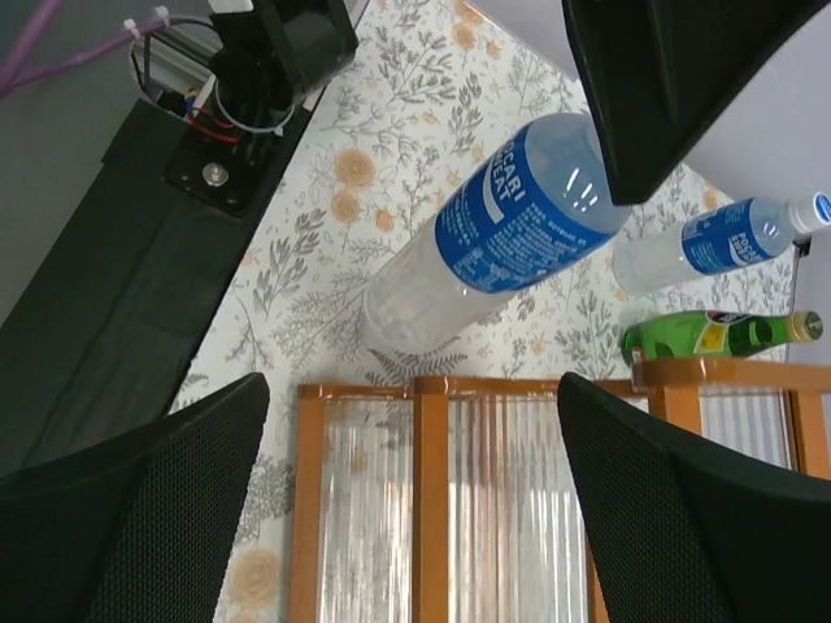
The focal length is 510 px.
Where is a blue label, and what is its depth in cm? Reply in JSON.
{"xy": [503, 236], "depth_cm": 21.8}
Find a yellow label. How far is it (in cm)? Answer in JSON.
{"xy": [710, 340], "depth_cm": 48.4}
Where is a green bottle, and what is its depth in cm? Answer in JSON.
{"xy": [684, 334], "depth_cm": 50.6}
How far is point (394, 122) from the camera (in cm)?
50.7
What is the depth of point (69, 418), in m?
0.355
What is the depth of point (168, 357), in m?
0.389
